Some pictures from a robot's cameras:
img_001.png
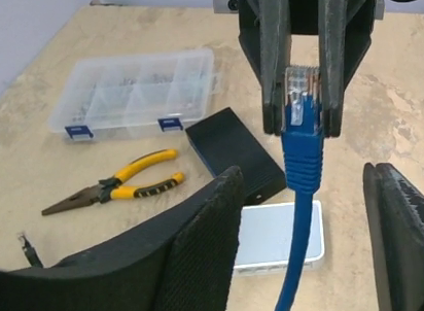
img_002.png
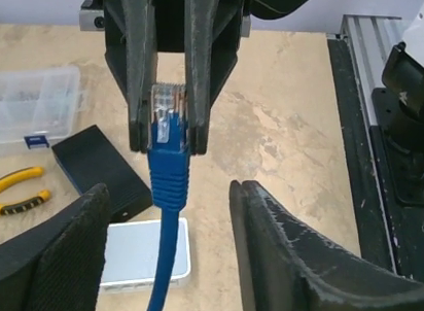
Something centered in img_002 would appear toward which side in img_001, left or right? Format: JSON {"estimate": "right"}
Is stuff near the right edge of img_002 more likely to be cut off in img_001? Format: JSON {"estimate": "yes"}
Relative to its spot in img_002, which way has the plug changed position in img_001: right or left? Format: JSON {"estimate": "right"}
